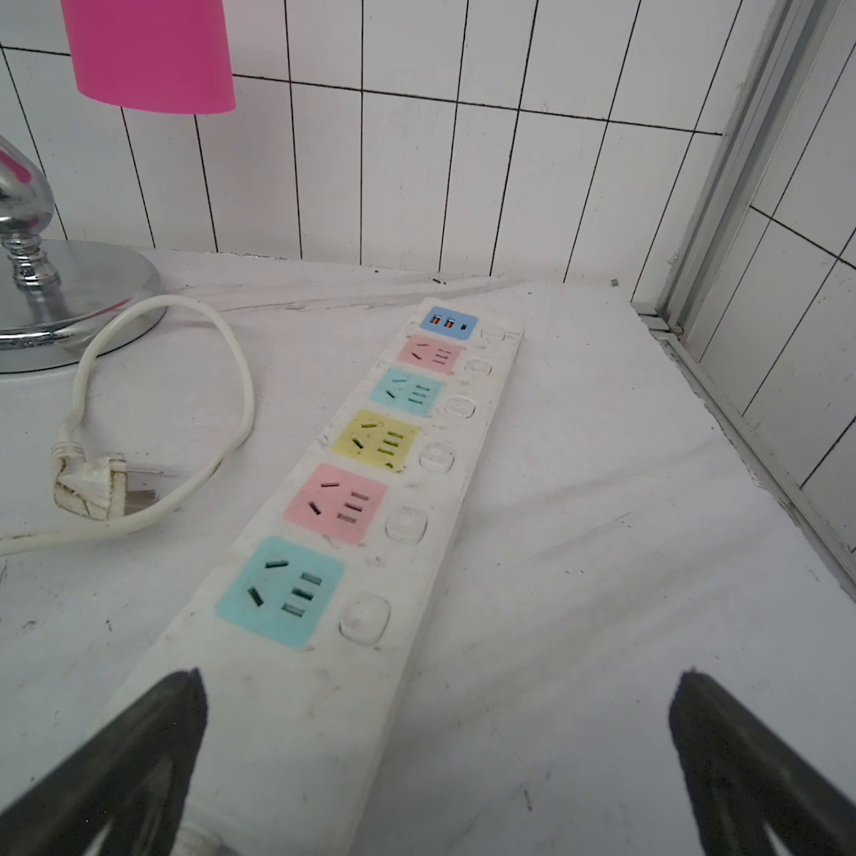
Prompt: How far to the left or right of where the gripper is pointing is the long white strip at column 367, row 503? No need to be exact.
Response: left 3 centimetres

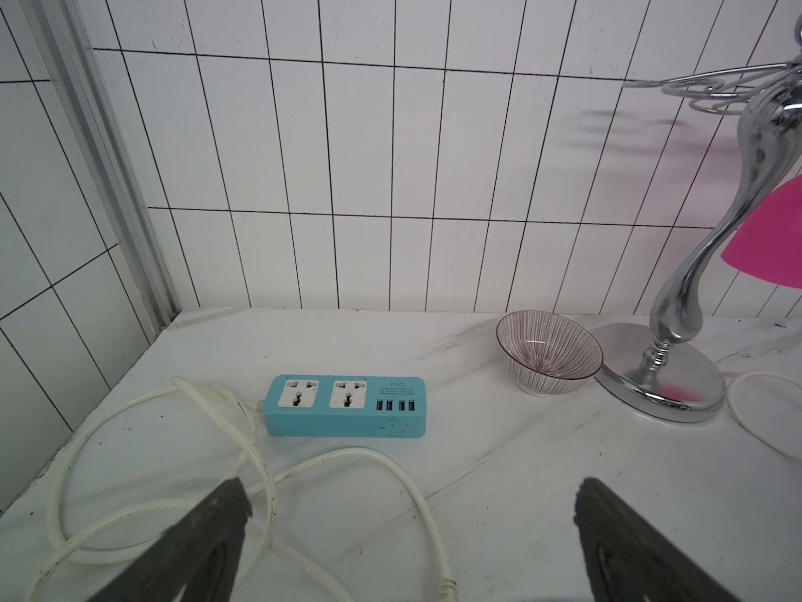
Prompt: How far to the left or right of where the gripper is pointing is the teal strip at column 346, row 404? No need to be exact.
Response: left 5 centimetres

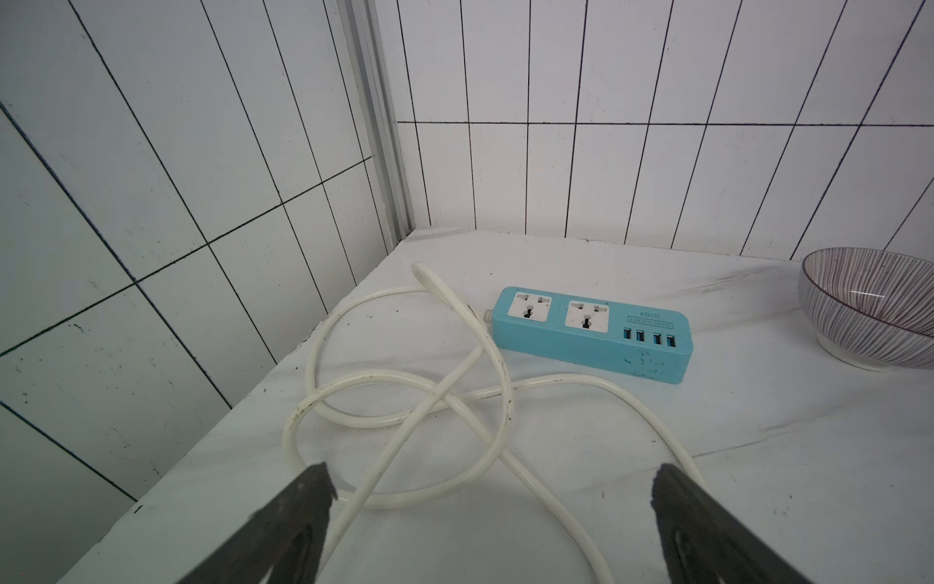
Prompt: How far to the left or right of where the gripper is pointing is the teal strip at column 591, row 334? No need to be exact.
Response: right 8 centimetres

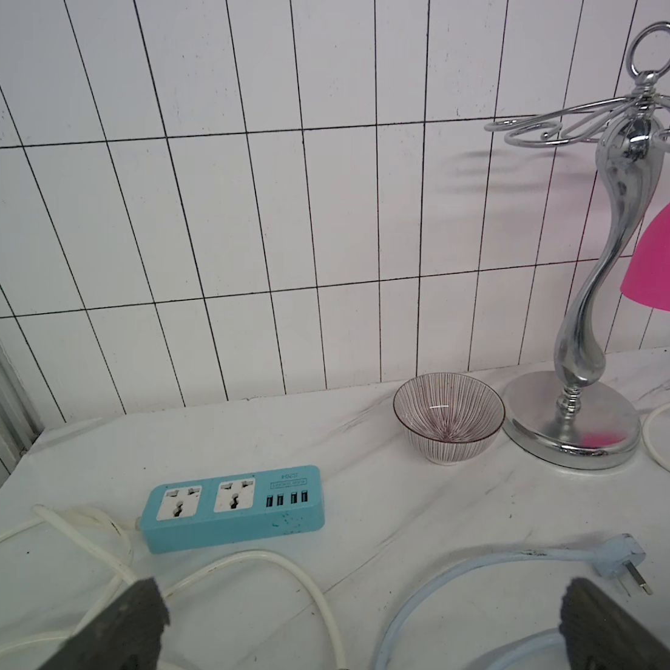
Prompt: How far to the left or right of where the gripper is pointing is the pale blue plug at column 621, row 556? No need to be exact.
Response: right 22 centimetres

